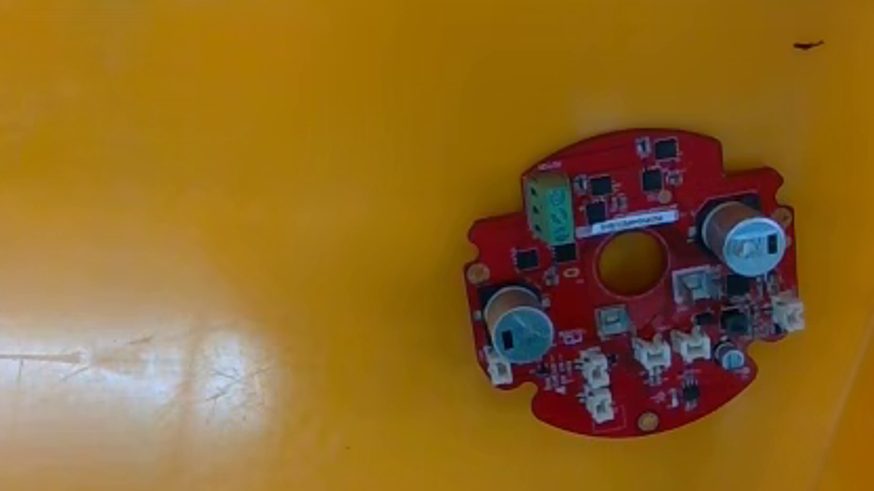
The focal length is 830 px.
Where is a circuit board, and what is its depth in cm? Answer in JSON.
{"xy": [553, 292], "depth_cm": 22.6}
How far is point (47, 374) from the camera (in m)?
0.24
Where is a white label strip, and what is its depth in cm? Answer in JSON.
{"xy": [658, 212], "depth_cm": 22.1}
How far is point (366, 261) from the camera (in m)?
0.23
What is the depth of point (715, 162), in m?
0.22
